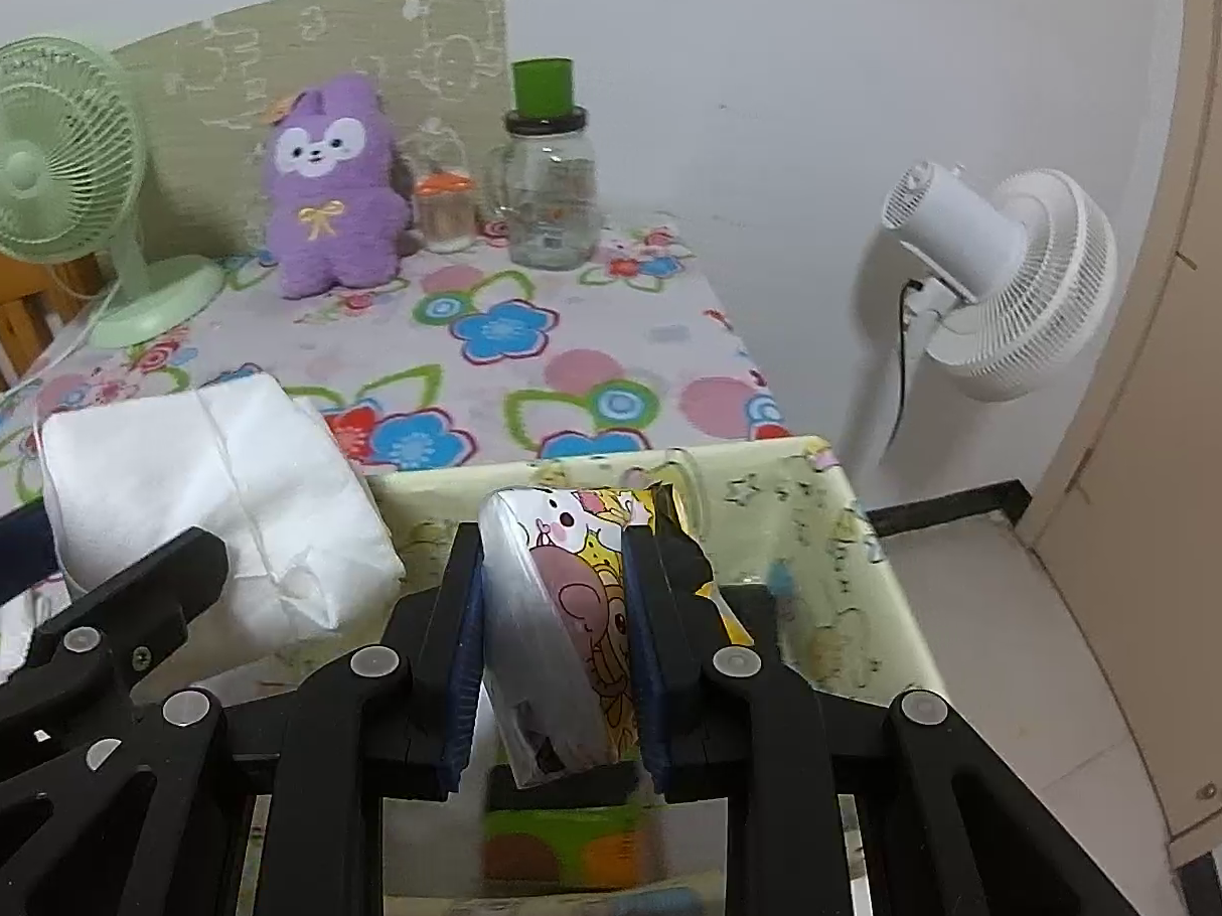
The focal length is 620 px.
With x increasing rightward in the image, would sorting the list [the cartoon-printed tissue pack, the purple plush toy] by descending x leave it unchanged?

yes

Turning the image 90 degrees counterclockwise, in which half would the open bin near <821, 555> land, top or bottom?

top

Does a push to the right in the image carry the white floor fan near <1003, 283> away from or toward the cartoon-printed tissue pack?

away from

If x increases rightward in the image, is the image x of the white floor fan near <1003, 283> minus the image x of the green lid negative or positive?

positive

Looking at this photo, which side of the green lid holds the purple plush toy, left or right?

left

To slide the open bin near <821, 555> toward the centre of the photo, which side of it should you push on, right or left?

right

